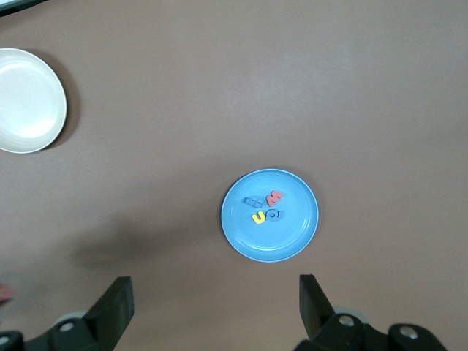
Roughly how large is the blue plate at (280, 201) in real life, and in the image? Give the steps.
Actual size ≈ 19.7 cm
Edge pixels: (221, 215), (318, 215)
Apparent size = 318 - 221 = 97 px
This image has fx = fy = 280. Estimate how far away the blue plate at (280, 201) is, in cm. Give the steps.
Distance from the camera = focal length · actual size / apparent size = 280 · 19.7 / 97 = 56.9 cm
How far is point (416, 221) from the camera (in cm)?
59.8
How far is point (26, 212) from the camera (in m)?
0.60
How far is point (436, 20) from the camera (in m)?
0.53
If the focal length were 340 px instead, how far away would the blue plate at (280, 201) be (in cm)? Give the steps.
Distance from the camera = focal length · actual size / apparent size = 340 · 19.7 / 97 = 69.1 cm
